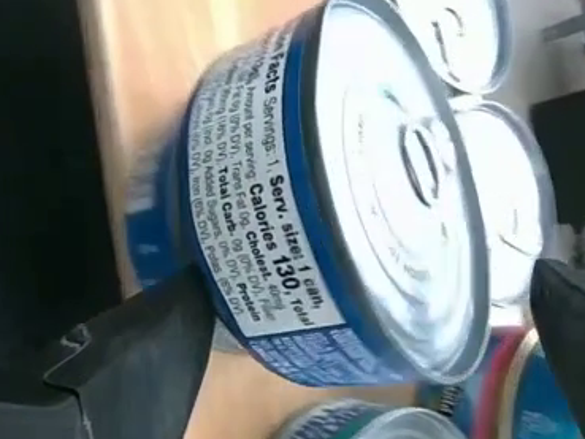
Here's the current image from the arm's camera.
Prompt: Where along the depth axis is the surface at (187, 157), counting from the camera?
Response: 11.7 cm

Prompt: Where along the depth axis is the surface at (432, 179), counting from the camera?
Response: 13.0 cm

Prompt: Please identify which of the surface at (145, 227) and the surface at (241, 87) is nearest the camera.
Response: The surface at (241, 87)

Prompt: distance camera the surface at (452, 336)
Response: 12.5 cm

Prompt: At what distance from the camera does the surface at (343, 192) appear?
Response: 10.1 cm

Prompt: Give me the range from the camera to the surface at (395, 287).
Response: 11.1 cm

